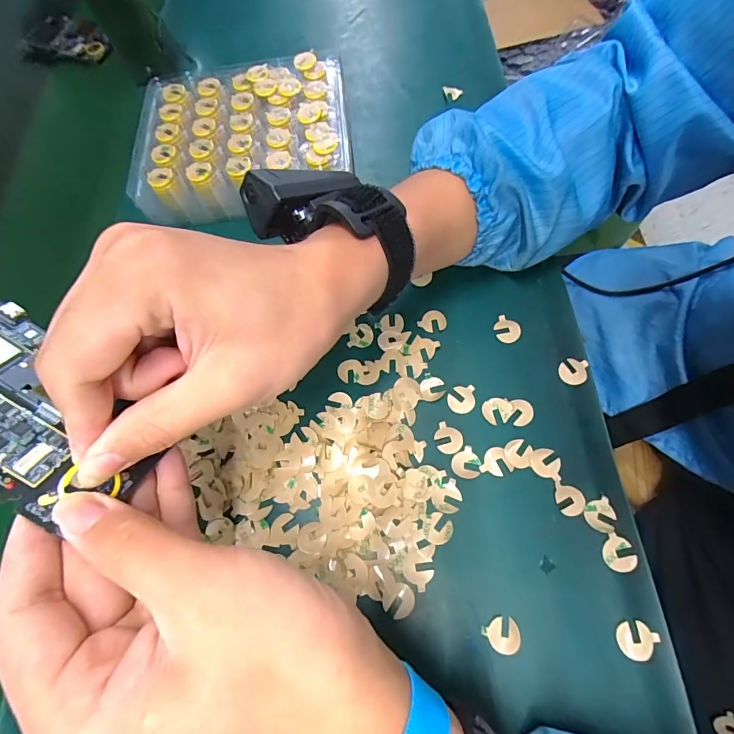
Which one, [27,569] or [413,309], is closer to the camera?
[27,569]

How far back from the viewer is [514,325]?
0.283 meters

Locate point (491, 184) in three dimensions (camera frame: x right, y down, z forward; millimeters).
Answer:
(70, -102, 229)

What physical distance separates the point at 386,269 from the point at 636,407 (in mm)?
372

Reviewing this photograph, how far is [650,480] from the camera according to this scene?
0.505 meters

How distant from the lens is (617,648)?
0.212m

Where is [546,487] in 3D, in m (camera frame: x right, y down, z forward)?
(0.106, 0.072, 0.243)

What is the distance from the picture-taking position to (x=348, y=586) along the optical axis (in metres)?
0.230

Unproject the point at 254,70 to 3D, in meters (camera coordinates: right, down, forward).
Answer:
(-0.095, -0.250, 0.346)

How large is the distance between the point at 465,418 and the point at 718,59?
0.230 meters

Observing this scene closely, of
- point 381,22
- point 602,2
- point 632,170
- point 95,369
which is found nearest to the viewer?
point 95,369

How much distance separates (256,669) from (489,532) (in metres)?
0.151

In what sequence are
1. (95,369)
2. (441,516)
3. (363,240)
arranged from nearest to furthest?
(95,369) < (363,240) < (441,516)

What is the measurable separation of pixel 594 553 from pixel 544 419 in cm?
7.9

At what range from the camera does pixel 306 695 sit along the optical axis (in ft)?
0.442

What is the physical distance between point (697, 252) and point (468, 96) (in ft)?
1.049

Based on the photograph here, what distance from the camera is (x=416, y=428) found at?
0.864 feet

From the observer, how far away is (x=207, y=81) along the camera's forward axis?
35.4 centimetres

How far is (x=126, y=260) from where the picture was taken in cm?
13.2

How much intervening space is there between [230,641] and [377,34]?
0.518 metres

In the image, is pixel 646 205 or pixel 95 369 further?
pixel 646 205

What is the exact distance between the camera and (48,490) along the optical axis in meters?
0.160

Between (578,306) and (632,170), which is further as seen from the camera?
(578,306)
